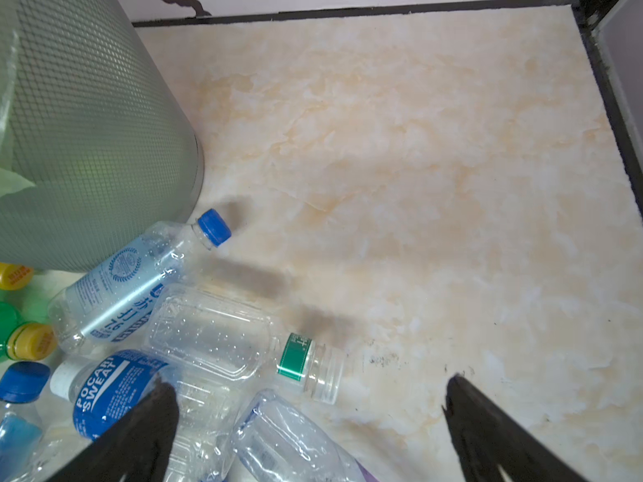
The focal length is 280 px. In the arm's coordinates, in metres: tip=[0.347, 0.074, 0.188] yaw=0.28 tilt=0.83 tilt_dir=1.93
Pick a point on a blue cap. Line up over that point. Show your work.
Blue cap: at (26, 377)
Spot straight below the gripper: (322, 365)
Error right in the picture ≈ -0.264 m
Error up in the picture ≈ -0.008 m
Picture right, in the arm's axes = (cos(yaw), sin(yaw)) = (cos(0.28), sin(0.28)) = (0.961, 0.276)
Picture up, in the arm's axes = (-sin(yaw), cos(yaw)) = (-0.276, 0.961)
Move = error right × picture right + error up × picture up = -0.264 × (0.961, 0.276) + (-0.008) × (-0.276, 0.961) = (-0.251, -0.081) m
Goal = tip + move = (0.347, 0.074) + (-0.251, -0.081) = (0.096, -0.007) m
Length of the move = √((-0.251)² + (-0.081)²) = 0.264 m
Lined up to begin with (within 0.02 m)? 0.264 ≥ 0.02, so no
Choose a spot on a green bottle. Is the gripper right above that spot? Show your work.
Green bottle: at (1, 275)
Spot straight below the gripper: (322, 365)
Error right in the picture ≈ -0.311 m
Error up in the picture ≈ 0.076 m
Picture right, in the arm's axes = (cos(yaw), sin(yaw)) = (cos(0.28), sin(0.28)) = (0.961, 0.276)
Picture up, in the arm's axes = (-sin(yaw), cos(yaw)) = (-0.276, 0.961)
Move = error right × picture right + error up × picture up = -0.311 × (0.961, 0.276) + 0.076 × (-0.276, 0.961) = (-0.320, -0.013) m
Goal = tip + move = (0.347, 0.074) + (-0.320, -0.013) = (0.027, 0.061) m
Length of the move = √((-0.320)² + (-0.013)²) = 0.320 m
Lined up (within 0.02 m)? 0.320 ≥ 0.02, so no
